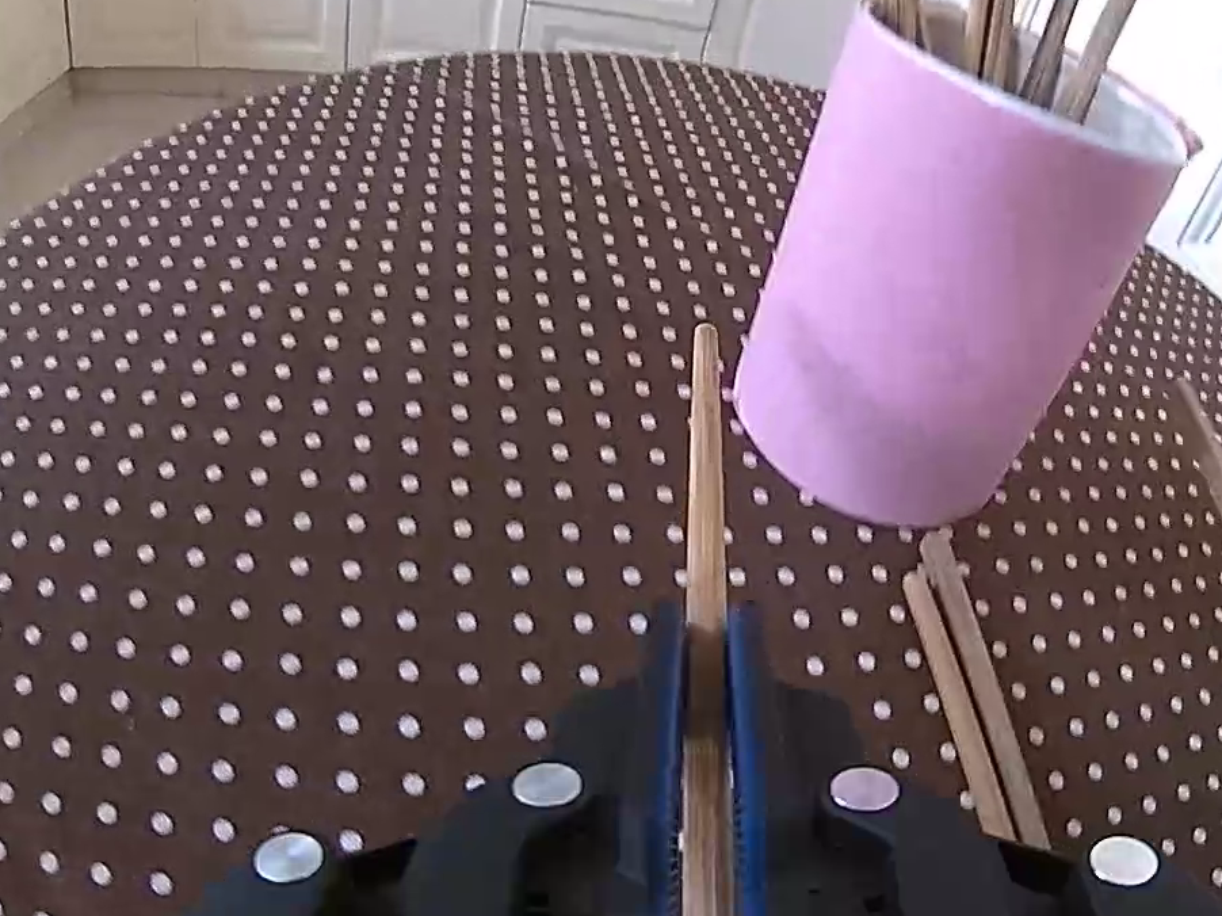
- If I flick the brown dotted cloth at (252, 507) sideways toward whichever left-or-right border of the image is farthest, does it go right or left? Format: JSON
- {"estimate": "right"}
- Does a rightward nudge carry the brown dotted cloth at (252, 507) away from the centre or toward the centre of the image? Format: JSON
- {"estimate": "toward the centre"}
